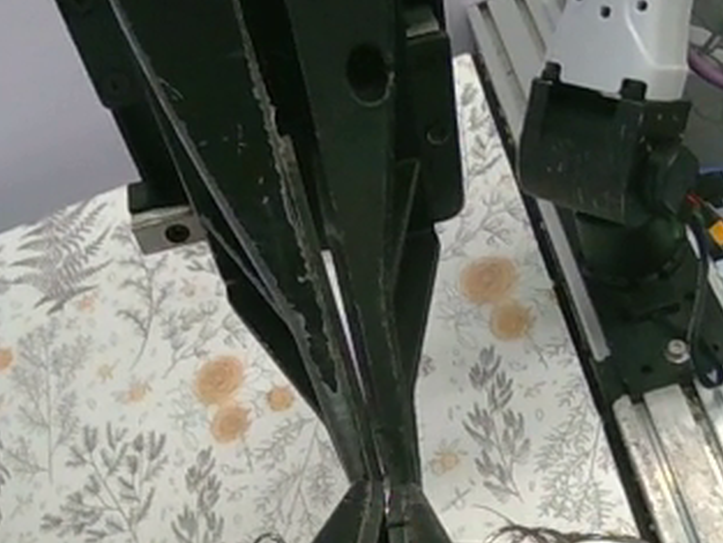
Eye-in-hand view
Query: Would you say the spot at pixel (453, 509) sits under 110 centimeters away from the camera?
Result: yes
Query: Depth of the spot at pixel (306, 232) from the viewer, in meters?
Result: Close to 0.160 meters.
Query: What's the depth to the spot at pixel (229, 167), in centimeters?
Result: Looks like 16.0 centimeters.
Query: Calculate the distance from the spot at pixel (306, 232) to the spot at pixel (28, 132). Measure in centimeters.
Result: Best guess: 73.6 centimeters.
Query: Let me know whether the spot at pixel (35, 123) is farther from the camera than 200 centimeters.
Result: no
